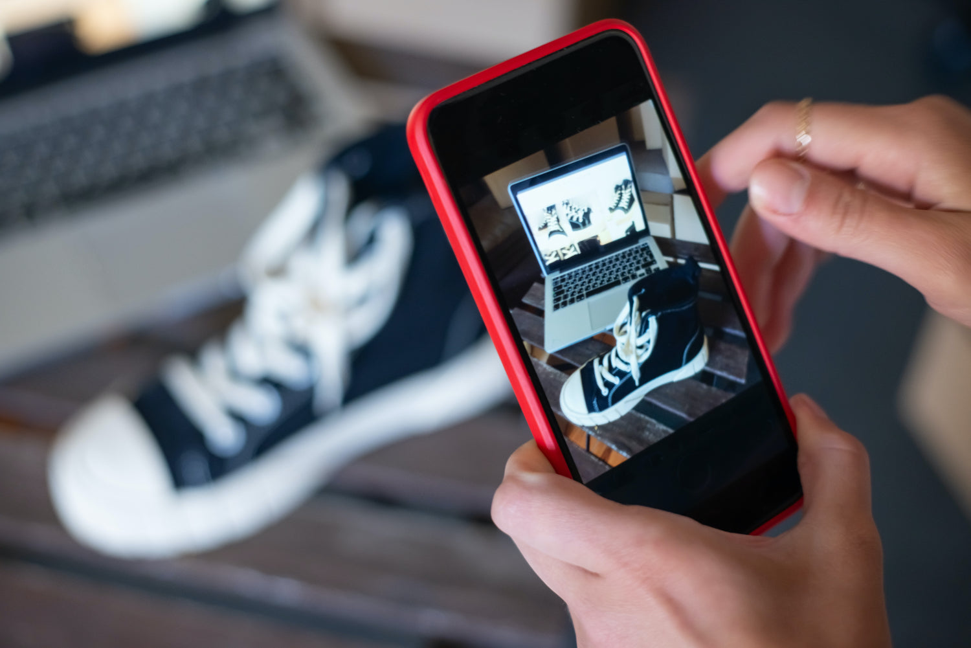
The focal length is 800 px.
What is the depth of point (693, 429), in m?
0.24
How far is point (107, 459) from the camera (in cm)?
34.7
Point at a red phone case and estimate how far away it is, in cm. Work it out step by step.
Location: (478, 268)
Endpoints: (474, 74), (753, 533)
Size in the image = sqrt((753 - 474)^2 + (533 - 74)^2) = 537 px
True size: about 14.5 cm
Distance = focal length * true size / size in the image = 800 * 14.5 / 537 = 21.6 cm
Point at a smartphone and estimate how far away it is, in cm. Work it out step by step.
Location: (610, 281)
Endpoints: (501, 63), (734, 529)
Size in the image = sqrt((734 - 501)^2 + (529 - 63)^2) = 521 px
True size: about 14.9 cm
Distance = focal length * true size / size in the image = 800 * 14.9 / 521 = 22.9 cm
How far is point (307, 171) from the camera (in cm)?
39.0
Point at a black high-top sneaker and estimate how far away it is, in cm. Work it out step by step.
Location: (289, 372)
Endpoints: (87, 543), (444, 236)
Size in the image = sqrt((444 - 87)^2 + (543 - 236)^2) = 471 px
True size: about 21.9 cm
Distance = focal length * true size / size in the image = 800 * 21.9 / 471 = 37.2 cm
